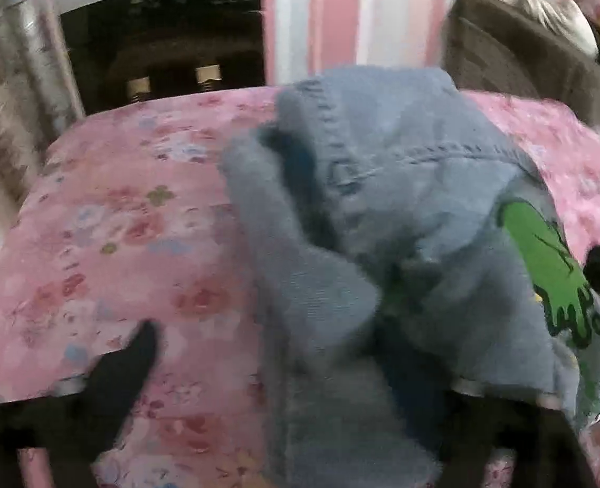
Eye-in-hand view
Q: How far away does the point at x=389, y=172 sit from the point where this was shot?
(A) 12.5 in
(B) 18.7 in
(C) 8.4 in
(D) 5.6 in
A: (D) 5.6 in
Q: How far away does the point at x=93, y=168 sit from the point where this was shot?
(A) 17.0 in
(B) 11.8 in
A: (B) 11.8 in
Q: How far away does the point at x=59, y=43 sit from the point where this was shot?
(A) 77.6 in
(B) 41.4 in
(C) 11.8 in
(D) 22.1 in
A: (D) 22.1 in
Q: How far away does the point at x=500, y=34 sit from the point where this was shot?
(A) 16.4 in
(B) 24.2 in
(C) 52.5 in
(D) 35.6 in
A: (B) 24.2 in
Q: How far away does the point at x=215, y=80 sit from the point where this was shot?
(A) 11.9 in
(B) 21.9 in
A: (B) 21.9 in
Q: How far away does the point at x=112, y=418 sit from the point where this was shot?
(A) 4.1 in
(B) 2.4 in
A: (B) 2.4 in
